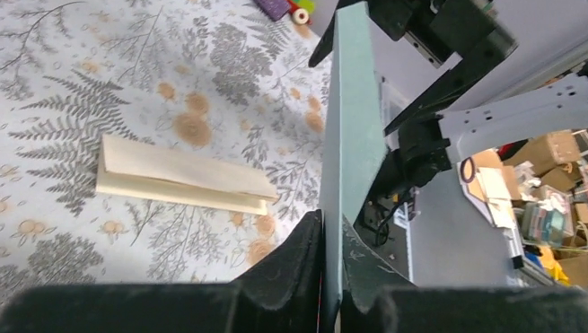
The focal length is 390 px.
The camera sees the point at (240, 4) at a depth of 65 cm.
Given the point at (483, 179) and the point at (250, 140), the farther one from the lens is the point at (483, 179).
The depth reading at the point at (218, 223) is 43 cm.
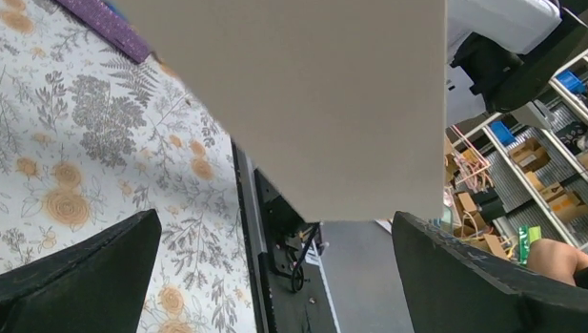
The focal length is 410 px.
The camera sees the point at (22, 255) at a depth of 34 cm.
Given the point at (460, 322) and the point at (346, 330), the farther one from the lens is the point at (346, 330).
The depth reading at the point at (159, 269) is 43 cm.
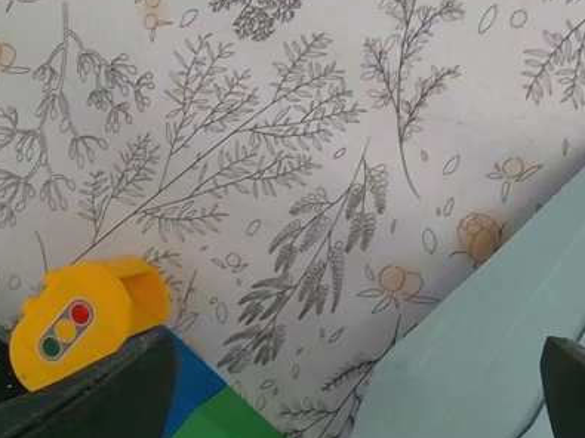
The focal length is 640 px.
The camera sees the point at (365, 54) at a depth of 25 cm.
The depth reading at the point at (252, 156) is 27 cm.
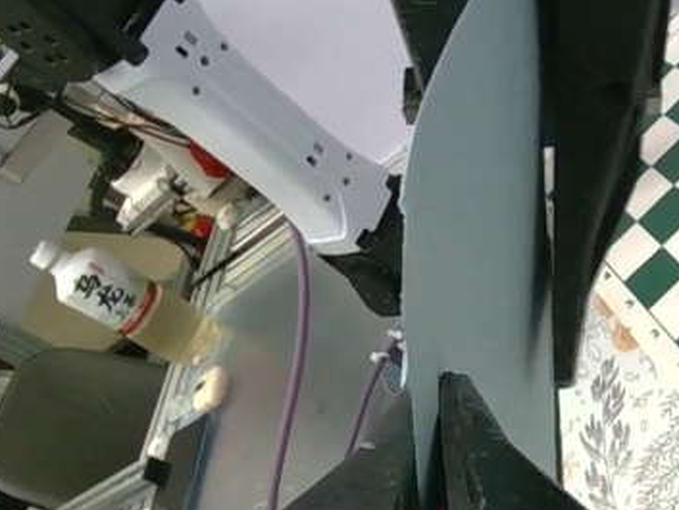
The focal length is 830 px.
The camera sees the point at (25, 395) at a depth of 174 cm.
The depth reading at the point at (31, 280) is 258 cm.
